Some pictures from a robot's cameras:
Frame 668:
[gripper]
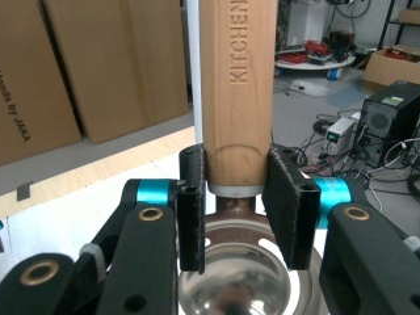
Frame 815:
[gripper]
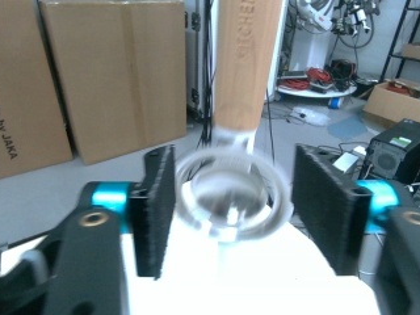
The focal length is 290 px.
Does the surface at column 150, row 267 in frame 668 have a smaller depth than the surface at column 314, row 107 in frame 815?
yes
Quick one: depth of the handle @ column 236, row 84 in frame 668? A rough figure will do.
9 centimeters
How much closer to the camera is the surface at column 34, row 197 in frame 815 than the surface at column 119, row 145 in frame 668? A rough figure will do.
36 centimeters
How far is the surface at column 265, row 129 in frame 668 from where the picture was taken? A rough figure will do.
10 centimeters
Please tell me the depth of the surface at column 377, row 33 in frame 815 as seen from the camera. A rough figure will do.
268 centimeters
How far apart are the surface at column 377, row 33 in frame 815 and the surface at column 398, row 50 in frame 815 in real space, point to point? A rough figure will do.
26 centimeters
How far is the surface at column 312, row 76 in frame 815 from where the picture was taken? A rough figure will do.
261 centimeters
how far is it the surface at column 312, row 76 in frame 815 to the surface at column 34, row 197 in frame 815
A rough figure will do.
237 centimeters
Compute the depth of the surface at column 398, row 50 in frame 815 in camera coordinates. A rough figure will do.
258 centimeters
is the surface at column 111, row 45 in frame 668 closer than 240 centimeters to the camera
yes
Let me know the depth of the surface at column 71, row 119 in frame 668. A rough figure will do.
175 centimeters
